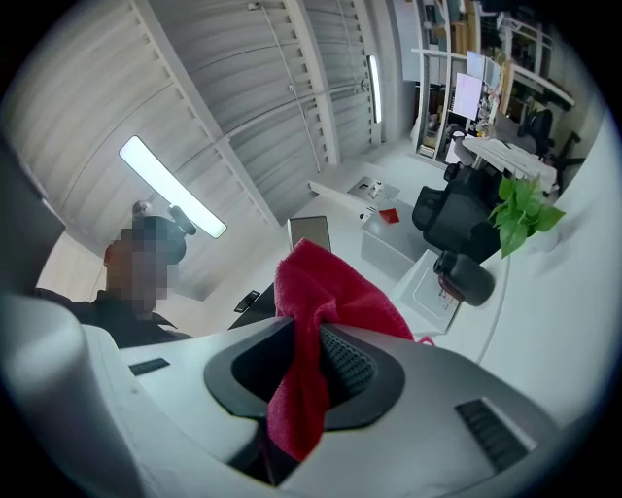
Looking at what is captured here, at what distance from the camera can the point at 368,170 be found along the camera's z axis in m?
2.104

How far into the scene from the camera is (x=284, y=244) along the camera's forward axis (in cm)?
215.7

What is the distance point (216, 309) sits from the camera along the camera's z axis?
1924 millimetres

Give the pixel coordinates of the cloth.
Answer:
(326, 297)

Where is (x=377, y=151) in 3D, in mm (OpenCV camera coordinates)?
(1553, -2087, 2701)

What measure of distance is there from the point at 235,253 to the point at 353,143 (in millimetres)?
3074

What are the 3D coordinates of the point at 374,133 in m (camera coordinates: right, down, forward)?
(1.563, -2.594, 2.704)

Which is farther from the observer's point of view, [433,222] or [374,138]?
[374,138]

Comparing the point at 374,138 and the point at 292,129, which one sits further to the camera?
the point at 374,138

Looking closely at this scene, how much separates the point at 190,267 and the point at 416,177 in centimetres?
386.2

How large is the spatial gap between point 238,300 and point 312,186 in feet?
7.134

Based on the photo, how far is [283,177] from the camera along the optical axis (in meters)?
2.067

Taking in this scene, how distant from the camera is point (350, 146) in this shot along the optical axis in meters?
2.544

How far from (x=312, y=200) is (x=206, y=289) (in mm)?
2348

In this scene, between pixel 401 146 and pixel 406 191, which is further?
pixel 401 146

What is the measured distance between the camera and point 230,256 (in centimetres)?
217.8

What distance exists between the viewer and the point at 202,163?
127.5 cm

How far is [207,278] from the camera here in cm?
205.2
